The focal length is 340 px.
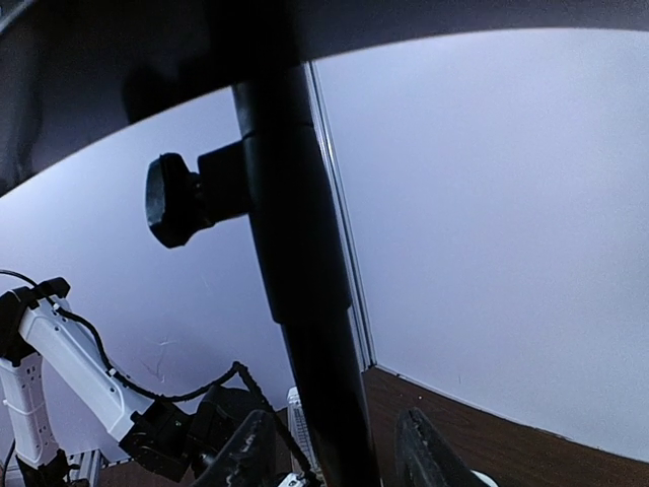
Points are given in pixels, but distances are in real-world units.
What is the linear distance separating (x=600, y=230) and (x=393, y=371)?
59.0 centimetres

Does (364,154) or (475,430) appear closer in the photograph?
(475,430)

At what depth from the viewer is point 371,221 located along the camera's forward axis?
76.8 centimetres

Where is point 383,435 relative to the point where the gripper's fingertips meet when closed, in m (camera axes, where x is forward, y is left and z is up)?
(0.456, -0.097, -0.296)

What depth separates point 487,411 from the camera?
53.7cm

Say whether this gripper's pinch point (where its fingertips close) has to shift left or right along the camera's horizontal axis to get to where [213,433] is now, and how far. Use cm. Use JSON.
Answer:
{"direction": "left", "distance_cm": 11.8}

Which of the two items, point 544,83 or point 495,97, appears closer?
point 544,83

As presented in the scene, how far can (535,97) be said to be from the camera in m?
0.379

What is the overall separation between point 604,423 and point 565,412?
0.234 feet

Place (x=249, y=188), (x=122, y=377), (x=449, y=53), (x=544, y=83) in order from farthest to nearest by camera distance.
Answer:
(x=449, y=53) → (x=544, y=83) → (x=122, y=377) → (x=249, y=188)

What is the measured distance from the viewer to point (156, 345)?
2.106 feet

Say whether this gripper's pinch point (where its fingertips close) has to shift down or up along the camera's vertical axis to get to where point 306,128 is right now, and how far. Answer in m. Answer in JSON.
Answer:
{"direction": "up", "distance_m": 0.084}

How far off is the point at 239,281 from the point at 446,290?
17.09 inches

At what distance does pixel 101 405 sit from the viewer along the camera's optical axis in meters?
0.285

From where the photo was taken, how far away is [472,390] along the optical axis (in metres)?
0.574

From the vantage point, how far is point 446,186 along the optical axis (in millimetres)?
559

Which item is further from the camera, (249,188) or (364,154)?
(364,154)

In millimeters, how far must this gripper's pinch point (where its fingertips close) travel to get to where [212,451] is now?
288

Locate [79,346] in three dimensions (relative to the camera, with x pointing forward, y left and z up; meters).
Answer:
(0.295, 0.272, -0.115)

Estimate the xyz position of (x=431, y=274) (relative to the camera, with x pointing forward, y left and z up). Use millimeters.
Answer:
(631, -194, -63)

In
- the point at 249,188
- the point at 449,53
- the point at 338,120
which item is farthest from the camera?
the point at 338,120

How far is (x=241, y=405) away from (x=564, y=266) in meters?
0.436

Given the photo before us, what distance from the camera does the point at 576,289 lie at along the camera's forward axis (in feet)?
1.243

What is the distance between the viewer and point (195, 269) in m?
0.690

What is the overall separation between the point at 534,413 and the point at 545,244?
28.5 cm

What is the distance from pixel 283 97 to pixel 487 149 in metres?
0.474

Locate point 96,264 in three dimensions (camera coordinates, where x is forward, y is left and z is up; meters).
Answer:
(0.586, 0.470, -0.047)
